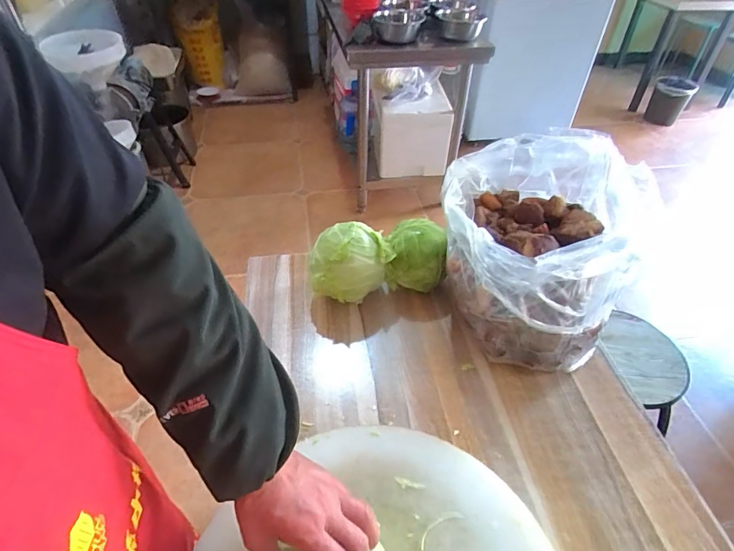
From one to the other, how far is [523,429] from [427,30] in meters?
1.730

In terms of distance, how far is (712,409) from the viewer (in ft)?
5.065

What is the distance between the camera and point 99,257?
0.963 feet

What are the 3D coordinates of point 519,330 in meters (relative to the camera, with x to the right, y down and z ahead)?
(0.216, 0.079, 0.623)

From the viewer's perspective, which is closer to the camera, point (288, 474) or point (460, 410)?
point (288, 474)

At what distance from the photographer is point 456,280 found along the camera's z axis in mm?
681

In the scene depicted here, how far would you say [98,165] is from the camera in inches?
10.85

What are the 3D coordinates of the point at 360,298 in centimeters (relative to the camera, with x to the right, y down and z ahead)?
(-1.1, 4.1, 77.7)

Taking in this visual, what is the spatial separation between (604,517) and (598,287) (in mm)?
294

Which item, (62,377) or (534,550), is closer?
(62,377)

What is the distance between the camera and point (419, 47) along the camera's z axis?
183.2 cm

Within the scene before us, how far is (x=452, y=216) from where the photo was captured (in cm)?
64.8

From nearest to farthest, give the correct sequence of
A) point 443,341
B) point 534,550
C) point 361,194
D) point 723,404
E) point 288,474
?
point 288,474 < point 534,550 < point 443,341 < point 723,404 < point 361,194

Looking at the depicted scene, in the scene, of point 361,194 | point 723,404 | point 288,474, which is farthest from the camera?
point 361,194

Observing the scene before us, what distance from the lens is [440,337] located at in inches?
29.06

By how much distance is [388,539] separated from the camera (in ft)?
1.650

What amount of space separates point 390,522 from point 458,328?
0.325 meters

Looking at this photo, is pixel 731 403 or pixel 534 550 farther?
pixel 731 403

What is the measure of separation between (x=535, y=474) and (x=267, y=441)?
1.298 feet

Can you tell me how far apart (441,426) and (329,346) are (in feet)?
0.732

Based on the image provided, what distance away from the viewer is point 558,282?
1.938 ft

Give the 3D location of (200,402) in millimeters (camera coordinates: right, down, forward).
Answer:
(-134, 102, 353)
